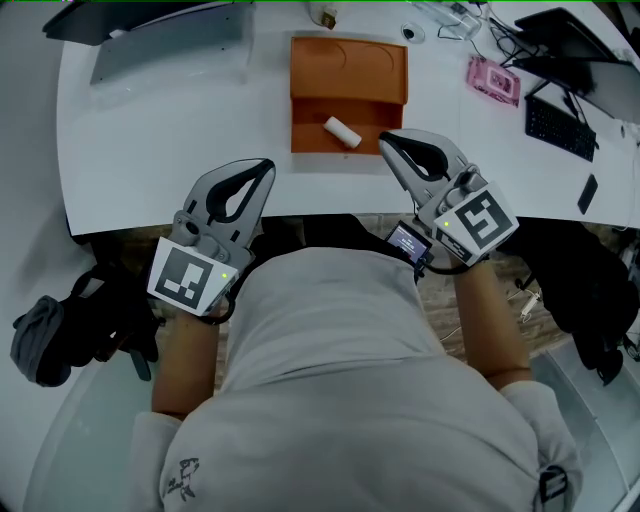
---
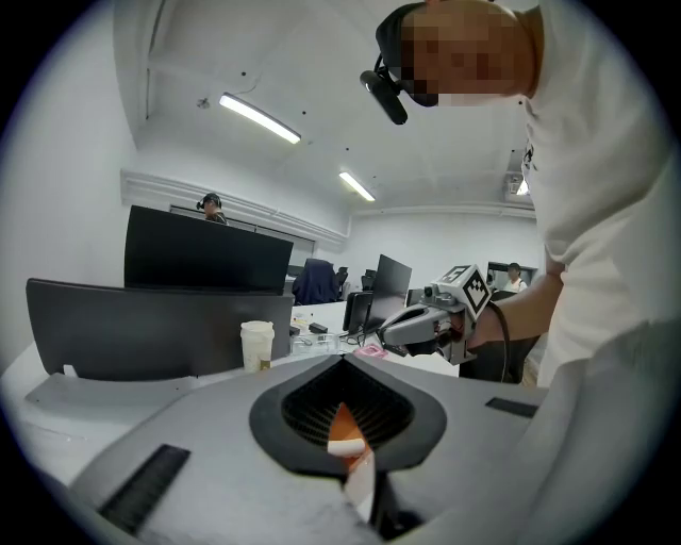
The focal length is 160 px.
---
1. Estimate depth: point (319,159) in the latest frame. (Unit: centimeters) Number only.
306
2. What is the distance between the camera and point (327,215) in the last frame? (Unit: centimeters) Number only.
434
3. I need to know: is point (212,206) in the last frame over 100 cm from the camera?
yes
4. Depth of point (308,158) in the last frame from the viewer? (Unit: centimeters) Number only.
304
